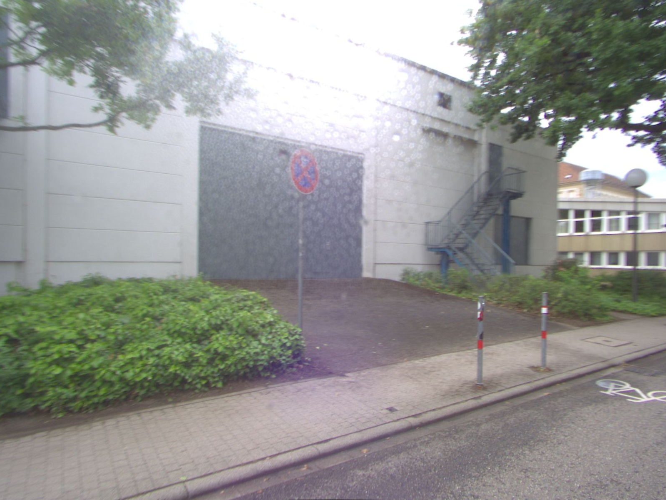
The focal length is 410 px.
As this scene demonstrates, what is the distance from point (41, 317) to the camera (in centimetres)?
441

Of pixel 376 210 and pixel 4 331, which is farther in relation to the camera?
pixel 376 210

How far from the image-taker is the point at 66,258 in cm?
960

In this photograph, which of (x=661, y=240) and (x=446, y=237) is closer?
(x=446, y=237)

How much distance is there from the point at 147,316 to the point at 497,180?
49.9 ft

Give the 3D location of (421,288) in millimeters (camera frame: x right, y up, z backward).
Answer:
(2685, -1125, -12340)

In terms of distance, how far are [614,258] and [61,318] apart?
3639 cm

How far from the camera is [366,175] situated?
14.6m

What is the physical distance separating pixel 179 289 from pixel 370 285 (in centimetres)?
635

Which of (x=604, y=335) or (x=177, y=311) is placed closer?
(x=177, y=311)

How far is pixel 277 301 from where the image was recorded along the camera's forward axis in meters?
8.94

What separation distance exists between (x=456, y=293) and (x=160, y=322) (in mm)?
8676

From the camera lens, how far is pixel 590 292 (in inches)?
403

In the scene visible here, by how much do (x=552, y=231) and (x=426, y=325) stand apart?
1655 cm

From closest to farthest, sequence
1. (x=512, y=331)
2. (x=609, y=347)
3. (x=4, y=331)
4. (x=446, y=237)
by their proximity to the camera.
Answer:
(x=4, y=331), (x=609, y=347), (x=512, y=331), (x=446, y=237)

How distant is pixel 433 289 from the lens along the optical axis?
42.0 feet

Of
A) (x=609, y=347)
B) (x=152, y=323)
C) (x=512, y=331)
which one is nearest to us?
(x=152, y=323)

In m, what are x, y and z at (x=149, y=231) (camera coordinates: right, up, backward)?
(-4.77, 0.46, -10.63)

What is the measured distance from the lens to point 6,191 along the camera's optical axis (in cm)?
886

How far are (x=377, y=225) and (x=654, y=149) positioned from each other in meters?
12.3

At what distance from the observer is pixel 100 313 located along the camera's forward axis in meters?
5.04

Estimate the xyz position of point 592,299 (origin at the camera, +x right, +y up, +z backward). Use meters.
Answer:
(6.02, -1.11, -9.51)

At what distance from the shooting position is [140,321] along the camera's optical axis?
4.80 metres
